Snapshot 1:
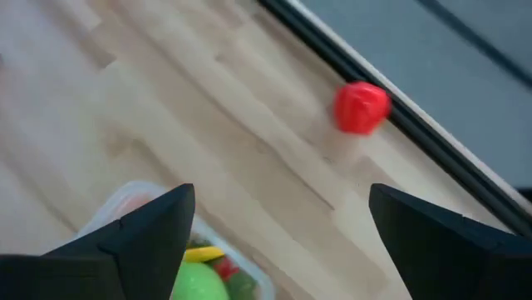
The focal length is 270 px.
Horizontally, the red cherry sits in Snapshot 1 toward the right.
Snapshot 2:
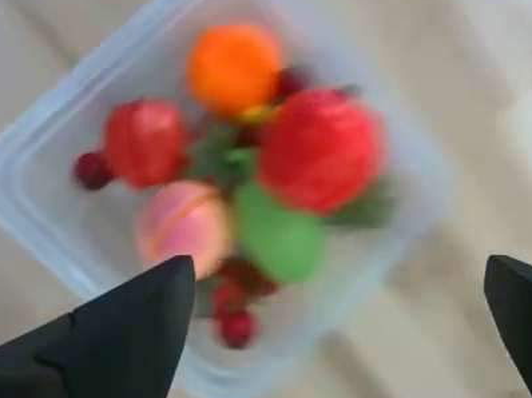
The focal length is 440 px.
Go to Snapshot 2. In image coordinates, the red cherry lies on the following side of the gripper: left.
